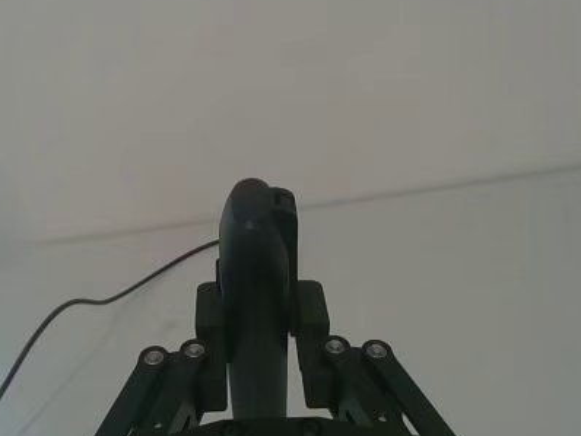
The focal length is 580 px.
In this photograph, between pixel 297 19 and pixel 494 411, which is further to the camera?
pixel 297 19

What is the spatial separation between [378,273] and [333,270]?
4.9 centimetres

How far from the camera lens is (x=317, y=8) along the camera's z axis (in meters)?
0.60

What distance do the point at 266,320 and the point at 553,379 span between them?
0.30 m

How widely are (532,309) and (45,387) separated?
0.45 meters

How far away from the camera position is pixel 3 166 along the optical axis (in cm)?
89.3

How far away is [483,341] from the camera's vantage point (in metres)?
0.43

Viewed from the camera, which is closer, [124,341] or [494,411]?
[494,411]

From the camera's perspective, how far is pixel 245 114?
2.306 ft

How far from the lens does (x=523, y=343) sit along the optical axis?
42.2 centimetres

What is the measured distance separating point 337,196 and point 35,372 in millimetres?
405

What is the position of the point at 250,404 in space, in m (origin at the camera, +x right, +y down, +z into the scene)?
(-0.012, 0.054, 0.169)

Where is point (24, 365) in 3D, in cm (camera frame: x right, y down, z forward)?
(-28.7, 15.9, 60.0)

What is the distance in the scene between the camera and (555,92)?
59.2cm

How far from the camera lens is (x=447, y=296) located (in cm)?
49.1

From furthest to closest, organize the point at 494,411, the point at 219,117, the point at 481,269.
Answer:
the point at 219,117
the point at 481,269
the point at 494,411

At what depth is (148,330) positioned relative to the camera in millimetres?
590

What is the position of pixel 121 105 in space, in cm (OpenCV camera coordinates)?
(-22.8, -15.2, 75.2)

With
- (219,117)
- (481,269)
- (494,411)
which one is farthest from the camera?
(219,117)

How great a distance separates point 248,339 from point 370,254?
0.43m

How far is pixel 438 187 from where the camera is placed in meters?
0.69

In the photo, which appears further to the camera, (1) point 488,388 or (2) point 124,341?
(2) point 124,341

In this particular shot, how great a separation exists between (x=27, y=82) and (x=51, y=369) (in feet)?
1.38
